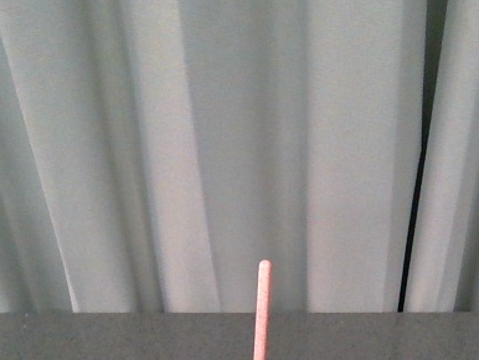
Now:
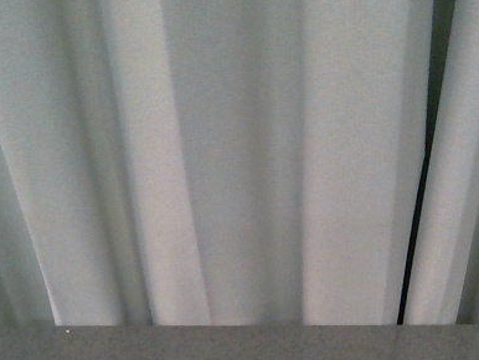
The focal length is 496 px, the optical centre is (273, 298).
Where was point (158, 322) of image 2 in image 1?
[170, 309]
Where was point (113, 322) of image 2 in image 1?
[127, 309]
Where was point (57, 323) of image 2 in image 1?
[75, 310]
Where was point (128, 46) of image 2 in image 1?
[147, 47]
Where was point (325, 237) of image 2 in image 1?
[328, 226]
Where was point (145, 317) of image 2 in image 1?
[158, 305]
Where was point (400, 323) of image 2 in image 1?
[400, 311]
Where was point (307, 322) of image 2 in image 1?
[311, 307]
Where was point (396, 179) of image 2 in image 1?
[394, 170]
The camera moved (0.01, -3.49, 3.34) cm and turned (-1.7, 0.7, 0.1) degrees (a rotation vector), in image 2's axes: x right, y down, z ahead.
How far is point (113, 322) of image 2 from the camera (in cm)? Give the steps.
In image 1: (127, 309)
Lens distortion: small
With the camera's turn undone = (127, 309) rotated by (1.7, -0.7, -0.1) degrees = (120, 295)
Disparity in y = 295 − 322 = -27 px
Pixels from centre = 295 − 298 = -3 px
Depth = (focal length × move down − pixels from centre × move ahead) ÷ disparity = (496 × (-3.49) − (-3) × 3.34) ÷ (-27) = (-1731.04 − (-10.02)) ÷ (-27) = -1721.02 ÷ (-27) = 63.7 cm
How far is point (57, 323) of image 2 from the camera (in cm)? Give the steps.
In image 1: (75, 310)
Lens distortion: small
With the camera's turn undone = (75, 310) rotated by (1.7, -0.7, -0.1) degrees = (68, 296)
Disparity in y = 296 − 323 = -27 px
Pixels from centre = 296 − 298 = -2 px
Depth = (focal length × move down − pixels from centre × move ahead) ÷ disparity = (496 × (-3.49) − (-2) × 3.34) ÷ (-27) = (-1731.04 − (-6.68)) ÷ (-27) = -1724.36 ÷ (-27) = 63.9 cm
